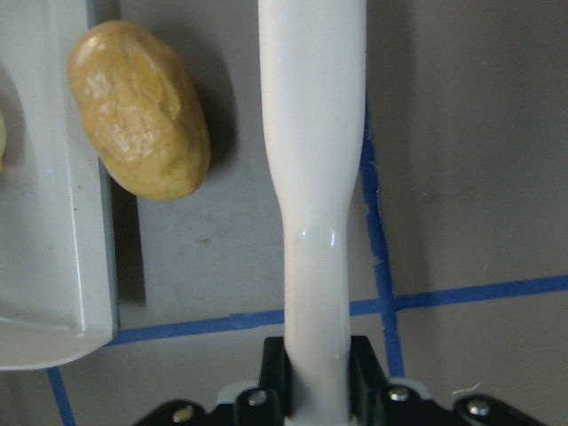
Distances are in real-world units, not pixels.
Q1. Please determine how far apart point 280,274 and point 516,316 are.
A1. 149 mm

Q2. What depth does the camera see point 376,160 at?
A2. 243 mm

Q3. So how far is point 170,148 from point 376,160?
A3. 117 mm

Q4. Give an estimate of the distance between point 327,150 and point 435,244.
A4. 127 mm

